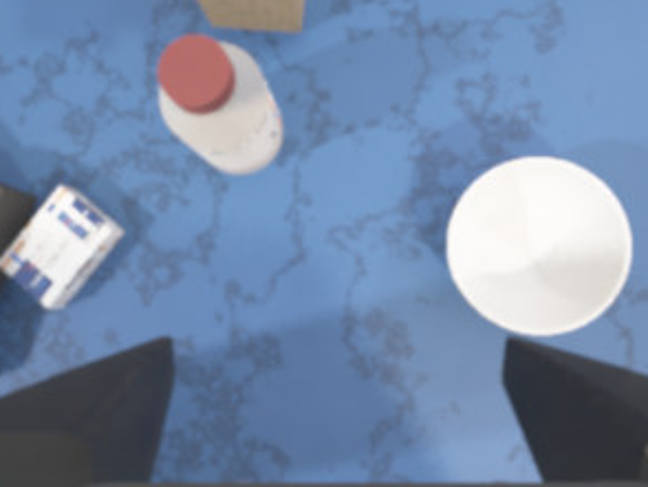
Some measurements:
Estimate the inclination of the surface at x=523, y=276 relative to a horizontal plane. 0 degrees.
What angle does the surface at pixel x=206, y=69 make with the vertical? 90 degrees.
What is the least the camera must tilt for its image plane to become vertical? 85 degrees.
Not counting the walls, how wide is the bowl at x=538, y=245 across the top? 0.08 m.
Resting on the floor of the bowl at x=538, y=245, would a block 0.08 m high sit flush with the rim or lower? No.
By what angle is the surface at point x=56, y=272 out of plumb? 89 degrees.
